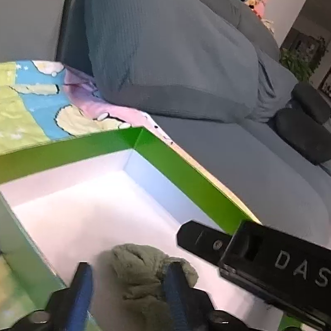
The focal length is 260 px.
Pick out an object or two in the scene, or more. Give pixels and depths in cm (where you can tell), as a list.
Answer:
- grey sofa (175,45): 52.4 cm
- shallow green-walled box (21,226): 13.9 cm
- crumpled grey-green cloth (145,275): 19.5 cm
- black housing marked DAS (299,272)

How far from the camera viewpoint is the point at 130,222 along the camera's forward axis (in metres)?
0.272

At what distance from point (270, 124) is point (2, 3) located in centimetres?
128.4

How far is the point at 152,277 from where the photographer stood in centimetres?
19.5

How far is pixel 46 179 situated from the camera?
0.236 metres

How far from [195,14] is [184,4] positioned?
4.8cm

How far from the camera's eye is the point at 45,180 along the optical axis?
0.774 ft

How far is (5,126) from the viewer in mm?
323

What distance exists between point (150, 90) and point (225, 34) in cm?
36.4

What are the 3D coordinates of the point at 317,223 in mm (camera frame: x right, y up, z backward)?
(434, -143, -615)

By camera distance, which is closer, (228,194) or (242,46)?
(228,194)

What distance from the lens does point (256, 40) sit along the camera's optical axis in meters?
1.104

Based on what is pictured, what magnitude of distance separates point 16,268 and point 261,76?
1.081 meters

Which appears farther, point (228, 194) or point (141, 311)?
point (228, 194)

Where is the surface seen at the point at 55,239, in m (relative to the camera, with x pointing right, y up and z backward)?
(-0.101, -0.067, -0.212)

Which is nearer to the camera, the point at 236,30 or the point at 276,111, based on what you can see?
the point at 236,30

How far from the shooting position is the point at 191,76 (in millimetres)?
592

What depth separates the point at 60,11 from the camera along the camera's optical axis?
48.5 cm
